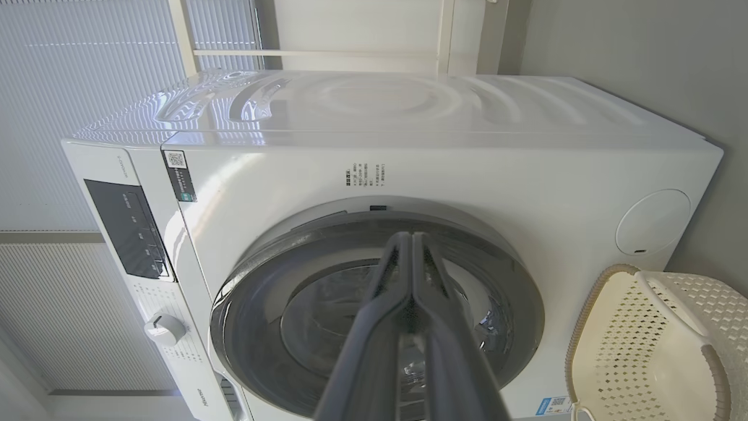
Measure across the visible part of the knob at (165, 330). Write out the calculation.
Actual span ≈ 5.0 cm
Edges: (152, 317), (176, 341)
Span in pixels = √((176 - 152)² + (341 - 317)²) = 34 px
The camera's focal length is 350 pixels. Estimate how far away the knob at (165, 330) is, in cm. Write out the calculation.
Depth = focal length · actual span / span in pixels = 350 · 5.0 / 34 = 51.5 cm
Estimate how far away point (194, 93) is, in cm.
54.3
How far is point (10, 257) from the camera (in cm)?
140.4
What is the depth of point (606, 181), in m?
0.42
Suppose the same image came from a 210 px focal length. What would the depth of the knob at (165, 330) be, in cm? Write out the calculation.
Depth = focal length · actual span / span in pixels = 210 · 5.0 / 34 = 30.9 cm
